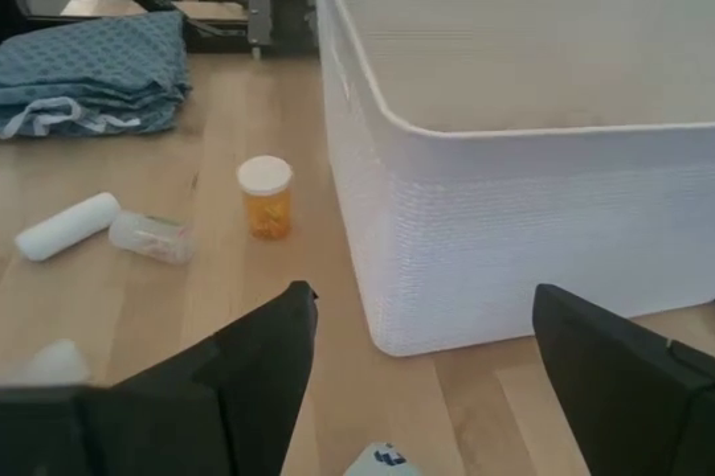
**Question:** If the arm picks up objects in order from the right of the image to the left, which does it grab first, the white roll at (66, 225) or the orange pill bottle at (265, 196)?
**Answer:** the orange pill bottle

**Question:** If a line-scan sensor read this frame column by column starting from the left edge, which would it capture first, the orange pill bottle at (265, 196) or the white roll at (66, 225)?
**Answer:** the white roll

